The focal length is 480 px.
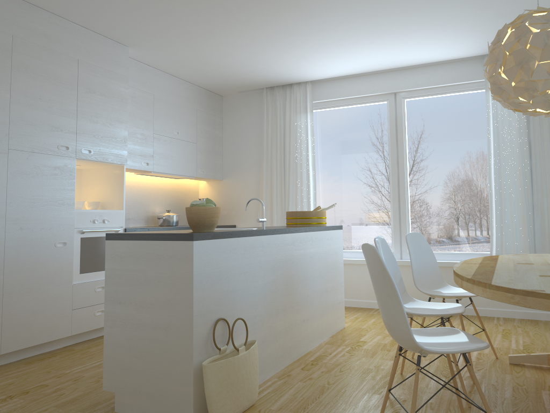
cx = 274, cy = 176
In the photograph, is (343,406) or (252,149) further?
(252,149)

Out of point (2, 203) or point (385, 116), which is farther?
point (385, 116)

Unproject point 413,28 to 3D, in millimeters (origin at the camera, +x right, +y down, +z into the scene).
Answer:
(1248, -1326, 4273)

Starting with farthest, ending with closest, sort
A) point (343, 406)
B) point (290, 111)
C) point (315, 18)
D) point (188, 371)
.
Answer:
1. point (290, 111)
2. point (315, 18)
3. point (343, 406)
4. point (188, 371)

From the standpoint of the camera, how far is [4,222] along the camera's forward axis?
11.1ft

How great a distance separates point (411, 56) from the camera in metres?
5.01

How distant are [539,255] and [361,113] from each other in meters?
2.74

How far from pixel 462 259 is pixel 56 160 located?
4.08 metres

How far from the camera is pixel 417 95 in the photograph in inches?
213

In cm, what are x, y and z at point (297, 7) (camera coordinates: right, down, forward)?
(18, -135, 381)

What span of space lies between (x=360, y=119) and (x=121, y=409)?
415 cm

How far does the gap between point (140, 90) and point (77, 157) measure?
1313mm

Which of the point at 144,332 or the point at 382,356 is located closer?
the point at 144,332

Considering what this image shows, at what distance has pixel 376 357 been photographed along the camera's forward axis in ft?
11.4

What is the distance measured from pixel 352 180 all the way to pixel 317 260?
1.99 m

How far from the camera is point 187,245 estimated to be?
242cm

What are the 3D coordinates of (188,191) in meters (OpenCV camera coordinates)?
(-1.16, 0.20, 6.34)

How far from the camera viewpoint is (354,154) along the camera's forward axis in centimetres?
572

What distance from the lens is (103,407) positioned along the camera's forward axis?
2.61 meters

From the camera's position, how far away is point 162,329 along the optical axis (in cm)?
245

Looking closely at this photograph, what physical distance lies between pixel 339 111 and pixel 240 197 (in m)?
1.69

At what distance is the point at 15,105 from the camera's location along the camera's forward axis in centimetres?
352

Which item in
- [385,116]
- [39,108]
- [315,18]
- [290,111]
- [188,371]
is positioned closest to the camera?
[188,371]
